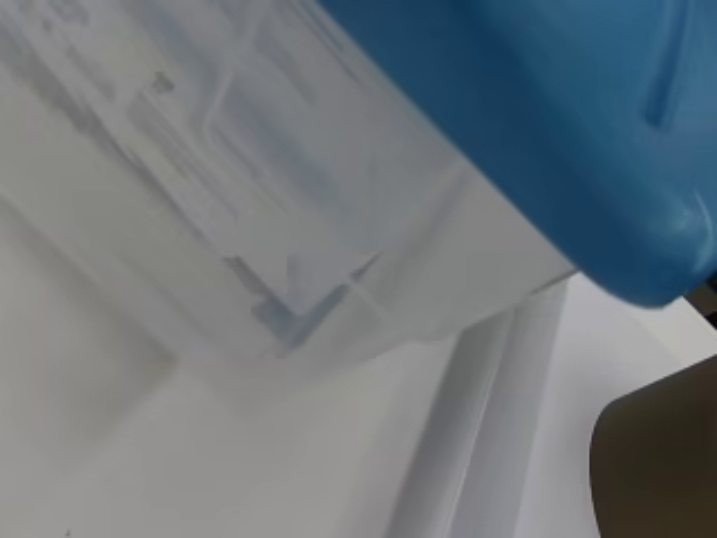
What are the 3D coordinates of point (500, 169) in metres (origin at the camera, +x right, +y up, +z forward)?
(0.026, 0.019, 0.128)

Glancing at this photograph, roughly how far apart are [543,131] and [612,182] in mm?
16

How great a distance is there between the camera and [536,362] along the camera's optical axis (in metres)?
0.386

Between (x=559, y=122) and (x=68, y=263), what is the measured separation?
22.7 cm

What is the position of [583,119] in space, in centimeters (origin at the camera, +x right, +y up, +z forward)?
(3.9, 2.6, 12.1)

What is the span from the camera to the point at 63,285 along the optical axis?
0.278 metres

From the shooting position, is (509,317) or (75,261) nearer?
(75,261)

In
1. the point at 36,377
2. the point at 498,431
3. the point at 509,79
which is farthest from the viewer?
the point at 498,431

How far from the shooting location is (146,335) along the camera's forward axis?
0.288 metres

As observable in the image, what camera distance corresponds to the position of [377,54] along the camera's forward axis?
0.416 feet

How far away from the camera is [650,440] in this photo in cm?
33.9

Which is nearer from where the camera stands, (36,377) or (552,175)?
(552,175)

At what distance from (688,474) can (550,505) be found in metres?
0.064

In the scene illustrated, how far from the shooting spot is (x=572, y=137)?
0.397ft

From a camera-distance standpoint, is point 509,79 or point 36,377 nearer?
point 509,79

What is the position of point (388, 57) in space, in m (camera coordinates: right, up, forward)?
(0.005, 0.039, 0.126)

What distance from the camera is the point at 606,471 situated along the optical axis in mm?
349

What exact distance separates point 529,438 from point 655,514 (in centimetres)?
6.5

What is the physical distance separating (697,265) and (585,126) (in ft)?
0.109

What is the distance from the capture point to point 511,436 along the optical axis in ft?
1.144

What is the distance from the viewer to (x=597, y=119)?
4.81 inches

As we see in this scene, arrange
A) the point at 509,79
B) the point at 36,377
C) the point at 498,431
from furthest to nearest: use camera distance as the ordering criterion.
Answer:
1. the point at 498,431
2. the point at 36,377
3. the point at 509,79

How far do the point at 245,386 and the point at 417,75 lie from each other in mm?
207
